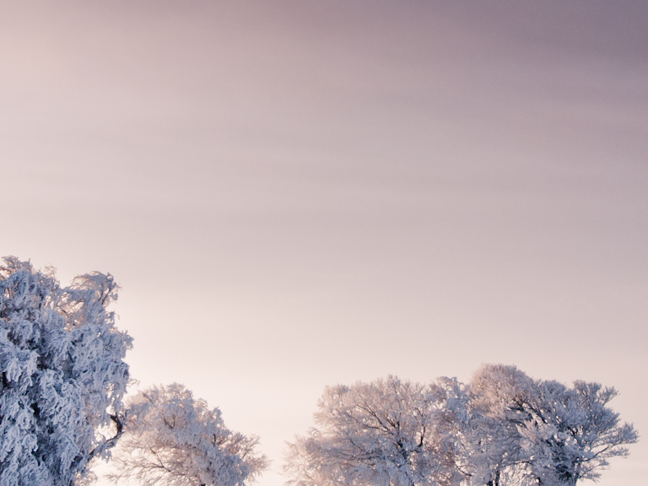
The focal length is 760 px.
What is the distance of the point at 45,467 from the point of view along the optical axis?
28.6 metres

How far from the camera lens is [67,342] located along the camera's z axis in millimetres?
30103

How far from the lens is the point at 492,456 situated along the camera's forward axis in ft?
160

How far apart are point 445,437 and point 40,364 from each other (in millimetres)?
32254

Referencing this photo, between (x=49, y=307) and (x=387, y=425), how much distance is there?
1252 inches

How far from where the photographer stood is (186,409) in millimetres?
56852

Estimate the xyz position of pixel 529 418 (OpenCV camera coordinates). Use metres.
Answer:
(13.64, 11.66, 48.75)

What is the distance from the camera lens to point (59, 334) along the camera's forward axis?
30408mm

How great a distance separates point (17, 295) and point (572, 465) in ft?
109

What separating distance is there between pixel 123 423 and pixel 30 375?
6845 millimetres

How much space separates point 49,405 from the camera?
94.4 feet

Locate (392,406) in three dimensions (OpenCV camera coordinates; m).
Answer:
(5.28, 12.44, 56.39)

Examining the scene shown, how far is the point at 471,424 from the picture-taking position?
5140cm

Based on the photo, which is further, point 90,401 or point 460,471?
point 460,471

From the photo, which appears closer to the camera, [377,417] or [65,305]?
[65,305]

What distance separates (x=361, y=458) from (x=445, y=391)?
26.5 feet

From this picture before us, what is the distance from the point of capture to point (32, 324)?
30.2m

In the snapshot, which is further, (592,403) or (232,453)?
(232,453)

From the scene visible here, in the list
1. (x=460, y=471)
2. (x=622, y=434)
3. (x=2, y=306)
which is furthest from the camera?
(x=460, y=471)

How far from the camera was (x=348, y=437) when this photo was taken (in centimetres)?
5627

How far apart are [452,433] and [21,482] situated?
33.1 meters

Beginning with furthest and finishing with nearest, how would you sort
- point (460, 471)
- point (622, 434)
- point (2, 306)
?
1. point (460, 471)
2. point (622, 434)
3. point (2, 306)

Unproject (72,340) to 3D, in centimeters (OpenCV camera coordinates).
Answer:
(-995, 397, 3075)
